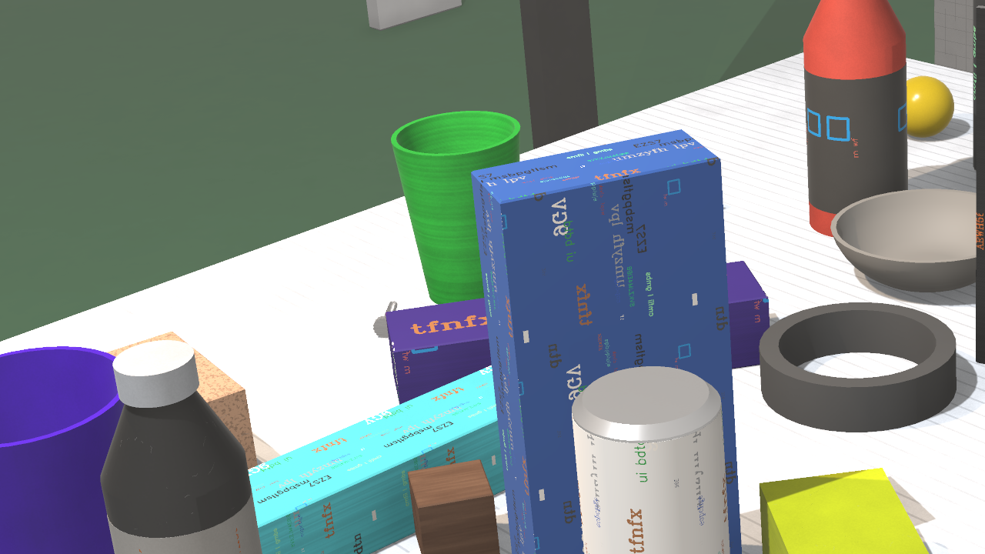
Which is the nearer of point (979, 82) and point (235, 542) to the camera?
point (235, 542)

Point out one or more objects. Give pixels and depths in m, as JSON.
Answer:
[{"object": "cube", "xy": [454, 509], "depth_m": 0.851}, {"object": "bolt", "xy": [381, 322], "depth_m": 1.082}]

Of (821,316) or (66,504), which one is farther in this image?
(821,316)

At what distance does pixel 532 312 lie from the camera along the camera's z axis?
0.751 m

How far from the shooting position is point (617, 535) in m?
0.699

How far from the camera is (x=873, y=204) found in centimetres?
112.1

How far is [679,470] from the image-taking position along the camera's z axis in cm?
68.6

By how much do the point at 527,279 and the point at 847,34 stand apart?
1.391 ft

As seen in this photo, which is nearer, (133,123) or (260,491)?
(260,491)

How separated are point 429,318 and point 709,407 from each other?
33.9cm

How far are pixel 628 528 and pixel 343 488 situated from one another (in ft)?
0.651

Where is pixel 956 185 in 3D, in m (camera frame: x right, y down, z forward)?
(0.282, -0.056, 1.208)

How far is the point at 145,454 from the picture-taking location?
0.727 metres

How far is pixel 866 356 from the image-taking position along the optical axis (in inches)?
39.72

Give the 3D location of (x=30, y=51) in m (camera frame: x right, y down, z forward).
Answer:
(-0.924, -0.452, 3.964)

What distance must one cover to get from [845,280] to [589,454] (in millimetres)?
438

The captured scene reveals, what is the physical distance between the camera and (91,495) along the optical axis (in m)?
0.796

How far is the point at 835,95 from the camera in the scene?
1116 millimetres
